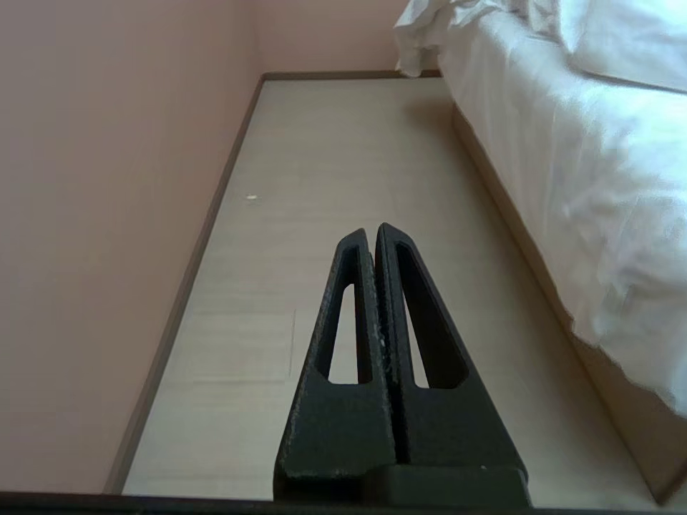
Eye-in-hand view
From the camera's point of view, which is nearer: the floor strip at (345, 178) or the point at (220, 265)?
point at (220, 265)
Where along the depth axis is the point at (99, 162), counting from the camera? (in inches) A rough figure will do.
29
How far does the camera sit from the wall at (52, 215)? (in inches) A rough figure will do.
24
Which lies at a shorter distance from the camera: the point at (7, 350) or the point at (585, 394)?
point at (7, 350)
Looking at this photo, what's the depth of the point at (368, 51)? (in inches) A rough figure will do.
97
